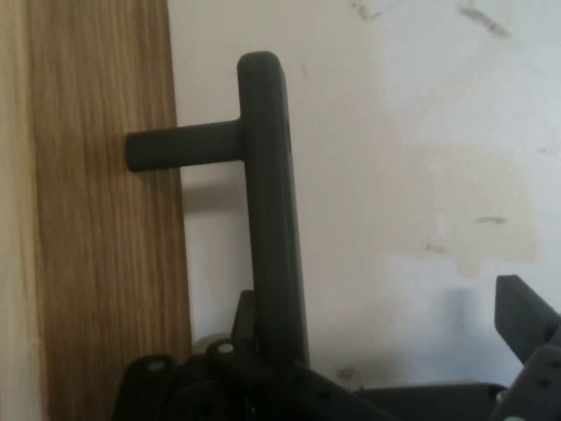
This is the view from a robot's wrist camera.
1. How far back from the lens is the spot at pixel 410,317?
Approximately 22.6 centimeters.
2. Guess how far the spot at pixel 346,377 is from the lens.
Approximately 22.8 centimeters.
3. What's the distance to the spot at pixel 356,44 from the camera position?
Approximately 23.8 centimeters.
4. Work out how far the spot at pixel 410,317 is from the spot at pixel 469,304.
Approximately 2.4 centimeters.
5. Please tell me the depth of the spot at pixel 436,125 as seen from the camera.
Approximately 23.0 centimeters.
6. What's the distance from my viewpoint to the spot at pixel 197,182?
Approximately 24.5 centimeters.
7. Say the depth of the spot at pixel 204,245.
Approximately 24.3 centimeters.
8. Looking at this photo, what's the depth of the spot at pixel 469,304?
Approximately 22.2 centimeters.
